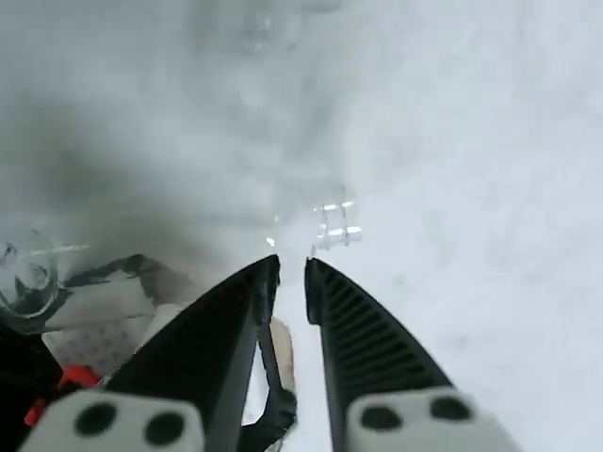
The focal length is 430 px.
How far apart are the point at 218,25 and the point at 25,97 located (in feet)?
0.257

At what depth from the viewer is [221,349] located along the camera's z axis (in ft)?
0.315

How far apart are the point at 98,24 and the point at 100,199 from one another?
0.228ft

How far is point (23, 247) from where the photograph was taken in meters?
0.197

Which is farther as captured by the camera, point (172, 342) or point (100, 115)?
point (100, 115)

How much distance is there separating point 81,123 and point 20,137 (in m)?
0.028

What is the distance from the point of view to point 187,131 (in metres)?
0.151

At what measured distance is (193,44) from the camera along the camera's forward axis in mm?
133

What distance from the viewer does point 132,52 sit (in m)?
0.138

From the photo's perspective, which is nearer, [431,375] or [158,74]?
[431,375]

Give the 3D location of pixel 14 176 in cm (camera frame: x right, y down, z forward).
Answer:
(-11.5, -1.8, 17.5)

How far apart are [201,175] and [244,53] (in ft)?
0.161

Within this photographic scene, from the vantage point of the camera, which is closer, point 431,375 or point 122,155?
point 431,375

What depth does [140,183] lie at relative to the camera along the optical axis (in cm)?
16.7

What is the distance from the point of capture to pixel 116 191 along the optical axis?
0.564 feet

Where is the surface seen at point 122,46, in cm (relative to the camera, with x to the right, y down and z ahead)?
(-5.6, -5.5, 13.7)

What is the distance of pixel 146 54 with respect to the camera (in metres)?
0.137

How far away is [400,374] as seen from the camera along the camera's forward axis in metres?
0.089

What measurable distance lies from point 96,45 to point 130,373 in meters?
0.106

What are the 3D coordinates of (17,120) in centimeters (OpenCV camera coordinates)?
(-10.3, -3.7, 15.9)

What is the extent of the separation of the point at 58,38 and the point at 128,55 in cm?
2.4
